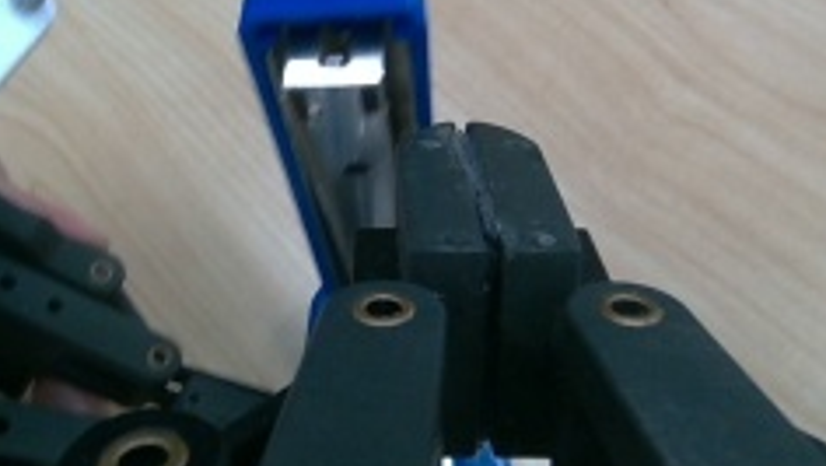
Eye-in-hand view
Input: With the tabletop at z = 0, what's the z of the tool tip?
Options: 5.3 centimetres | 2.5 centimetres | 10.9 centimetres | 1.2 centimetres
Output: 10.9 centimetres
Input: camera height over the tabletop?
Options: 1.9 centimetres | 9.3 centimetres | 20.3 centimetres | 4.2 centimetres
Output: 20.3 centimetres
